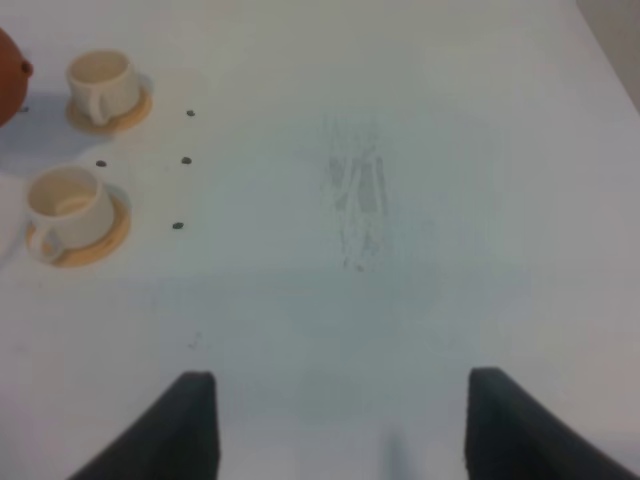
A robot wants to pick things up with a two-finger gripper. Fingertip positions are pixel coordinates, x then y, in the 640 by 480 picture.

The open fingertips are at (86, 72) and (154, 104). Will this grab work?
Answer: Yes

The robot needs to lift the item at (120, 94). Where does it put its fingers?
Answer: [[62, 105], [152, 84]]

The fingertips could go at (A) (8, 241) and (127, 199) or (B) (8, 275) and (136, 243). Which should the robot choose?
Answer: A

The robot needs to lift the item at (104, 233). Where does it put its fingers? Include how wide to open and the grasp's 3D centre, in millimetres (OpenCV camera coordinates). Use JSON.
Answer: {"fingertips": [[9, 244], [126, 199]], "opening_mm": 84, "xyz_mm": [-180, -16, 441]}

